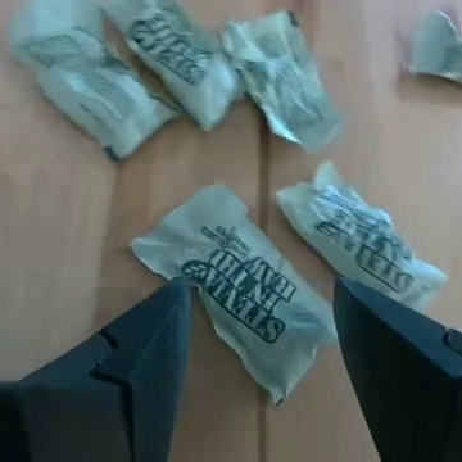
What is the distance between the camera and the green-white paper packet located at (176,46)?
approximately 5.1 inches
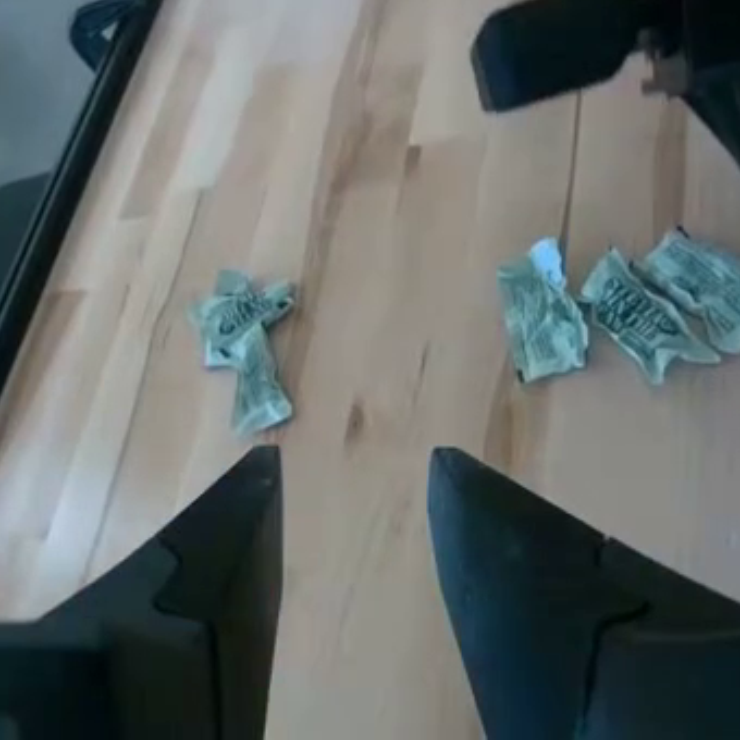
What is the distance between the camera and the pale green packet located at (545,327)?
approximately 11.1 inches
